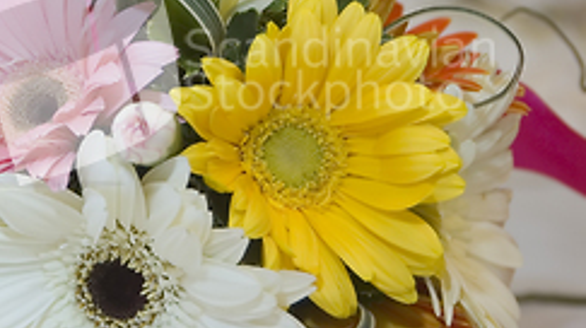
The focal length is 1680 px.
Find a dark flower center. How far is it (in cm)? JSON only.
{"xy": [121, 283], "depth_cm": 46.3}
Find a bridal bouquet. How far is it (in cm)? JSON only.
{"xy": [184, 170], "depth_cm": 45.6}
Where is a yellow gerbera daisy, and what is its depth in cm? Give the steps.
Position in the image: (329, 148)
Edge pixels: (273, 25), (399, 300)
Apparent span = √((399 − 273)² + (300 − 25)²) = 302 px
True span ≈ 8.4 cm
Depth = focal length × true span ÷ apparent span = 1680 × 8.4 ÷ 302 = 46.7 cm
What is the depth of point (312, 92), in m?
0.471
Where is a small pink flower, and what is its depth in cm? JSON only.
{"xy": [8, 68], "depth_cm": 46.9}
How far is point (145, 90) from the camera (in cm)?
46.6
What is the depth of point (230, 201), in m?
0.479
